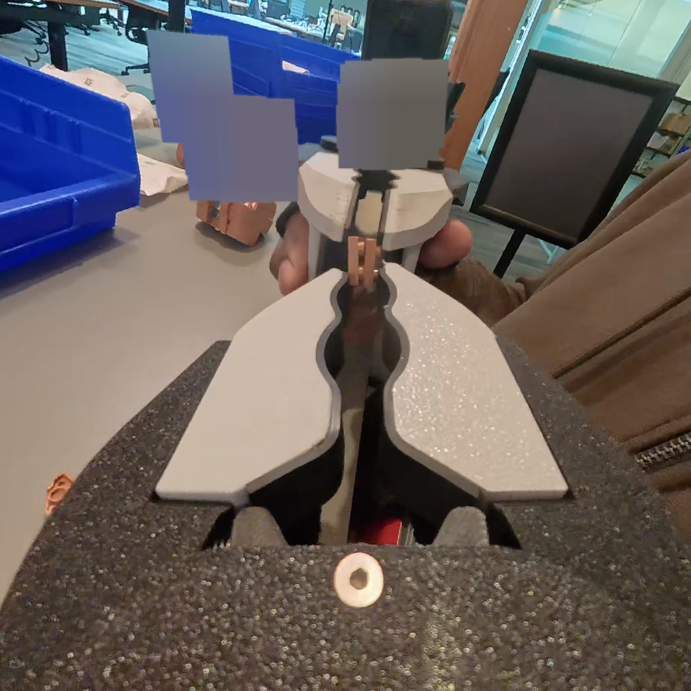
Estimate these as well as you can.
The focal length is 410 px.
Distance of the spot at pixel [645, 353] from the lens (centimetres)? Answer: 16.9 centimetres
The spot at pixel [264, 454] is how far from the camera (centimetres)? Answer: 7.3 centimetres
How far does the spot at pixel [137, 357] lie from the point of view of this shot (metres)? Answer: 0.258 metres
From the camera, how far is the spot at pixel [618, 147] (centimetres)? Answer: 66.7 centimetres
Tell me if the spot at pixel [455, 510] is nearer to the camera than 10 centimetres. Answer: Yes
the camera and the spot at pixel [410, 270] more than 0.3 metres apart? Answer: No
